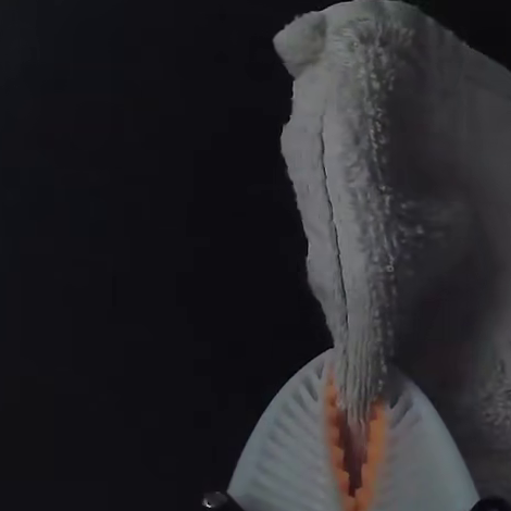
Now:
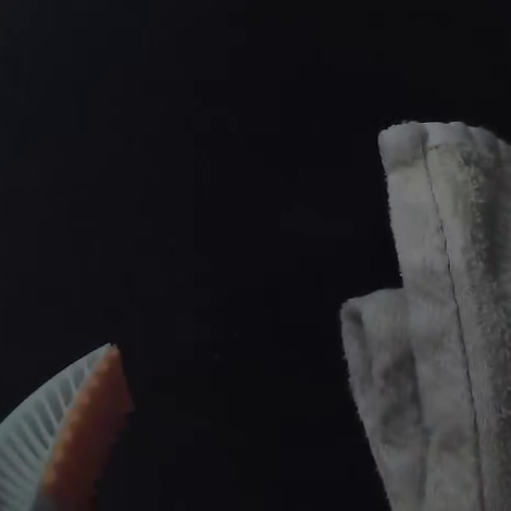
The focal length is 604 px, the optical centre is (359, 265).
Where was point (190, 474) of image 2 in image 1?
out of view
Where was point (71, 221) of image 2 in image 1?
out of view
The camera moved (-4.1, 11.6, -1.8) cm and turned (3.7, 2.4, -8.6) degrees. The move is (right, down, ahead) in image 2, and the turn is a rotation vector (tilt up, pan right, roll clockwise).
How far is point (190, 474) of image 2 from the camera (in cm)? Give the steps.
In image 1: out of view, so can't triangulate
Depth by eye: about 14.3 cm
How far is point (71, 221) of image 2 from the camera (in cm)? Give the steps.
In image 1: out of view, so can't triangulate
Depth by eye: about 15.4 cm
